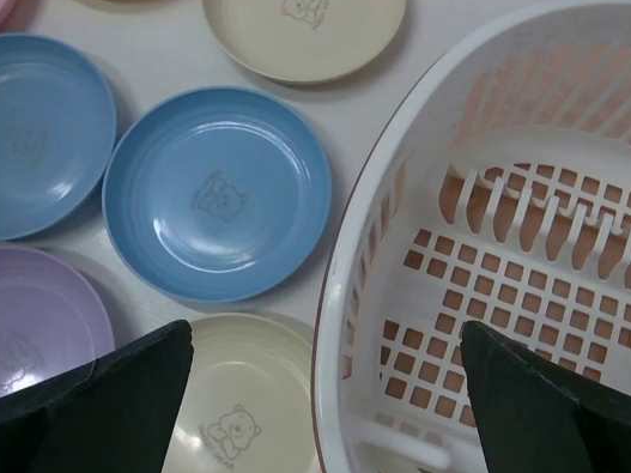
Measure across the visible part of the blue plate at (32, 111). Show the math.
Physical size ≈ 18.6 cm
Edges: (32, 36), (32, 232)
Size in the image = 232 − 36 = 196 px
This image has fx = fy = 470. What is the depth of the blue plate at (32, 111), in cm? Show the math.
Distance from the camera = focal length × physical size / size in the image = 470 × 18.6 / 196 = 44.6 cm
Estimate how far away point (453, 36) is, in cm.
46.2
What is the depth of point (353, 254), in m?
0.255
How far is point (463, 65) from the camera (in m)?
0.283
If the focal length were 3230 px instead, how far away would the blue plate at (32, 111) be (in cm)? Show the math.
Distance from the camera = focal length × physical size / size in the image = 3230 × 18.6 / 196 = 306.5 cm
